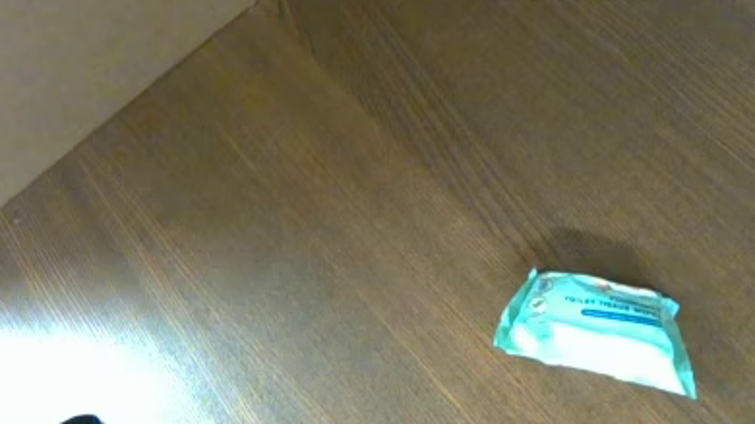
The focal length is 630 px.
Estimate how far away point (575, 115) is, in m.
0.484
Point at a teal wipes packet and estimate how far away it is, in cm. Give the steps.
Pixel: (591, 324)
Edge pixels: (508, 306), (683, 346)
Span in pixels = sqrt((683 - 508)^2 + (346 - 306)^2) = 180 px
Actual span ≈ 11.2 cm
Depth = focal length * actual span / span in pixels = 630 * 11.2 / 180 = 39.2 cm
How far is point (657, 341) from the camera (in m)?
0.381
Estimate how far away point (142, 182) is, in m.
0.505
